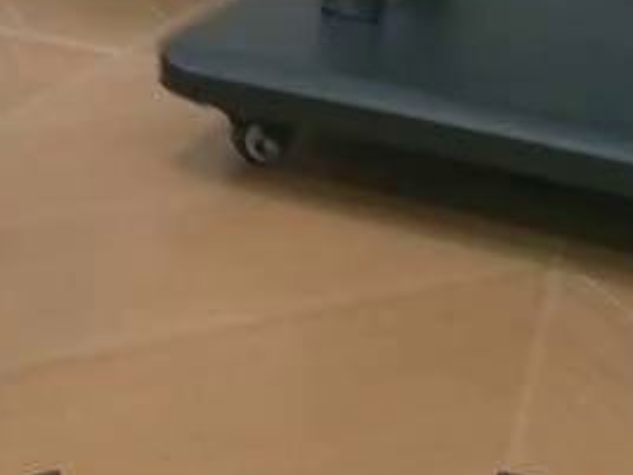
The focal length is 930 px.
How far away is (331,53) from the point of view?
570 mm

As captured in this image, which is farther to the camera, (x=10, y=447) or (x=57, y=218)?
(x=57, y=218)

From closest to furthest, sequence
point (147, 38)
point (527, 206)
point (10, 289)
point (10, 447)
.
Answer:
point (10, 447) → point (10, 289) → point (527, 206) → point (147, 38)

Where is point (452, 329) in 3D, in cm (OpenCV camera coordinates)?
(6.8, 4.8, 48.0)

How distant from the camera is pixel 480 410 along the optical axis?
0.43m

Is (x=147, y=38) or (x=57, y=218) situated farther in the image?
(x=147, y=38)

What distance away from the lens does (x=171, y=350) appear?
0.44 metres

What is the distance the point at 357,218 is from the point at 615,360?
17.8 centimetres

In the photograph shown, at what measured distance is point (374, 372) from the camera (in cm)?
44.3

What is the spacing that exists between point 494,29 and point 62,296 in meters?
0.35

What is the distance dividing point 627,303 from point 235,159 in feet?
0.88

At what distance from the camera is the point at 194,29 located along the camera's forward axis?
0.59 m

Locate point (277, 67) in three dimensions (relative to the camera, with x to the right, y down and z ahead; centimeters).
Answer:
(-2.4, -9.9, 54.5)

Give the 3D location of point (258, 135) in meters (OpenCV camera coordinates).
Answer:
(-0.040, -0.067, 0.621)

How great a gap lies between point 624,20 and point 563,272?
24.4 cm

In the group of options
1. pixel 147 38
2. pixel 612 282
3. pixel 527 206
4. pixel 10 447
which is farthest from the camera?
pixel 147 38

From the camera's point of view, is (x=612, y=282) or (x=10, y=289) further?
(x=612, y=282)

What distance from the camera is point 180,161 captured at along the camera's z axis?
0.62 meters

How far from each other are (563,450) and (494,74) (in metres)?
0.24

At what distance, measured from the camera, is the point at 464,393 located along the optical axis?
1.428ft

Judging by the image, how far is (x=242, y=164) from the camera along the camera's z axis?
626mm

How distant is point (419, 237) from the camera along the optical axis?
22.12 inches

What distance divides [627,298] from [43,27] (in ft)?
1.88
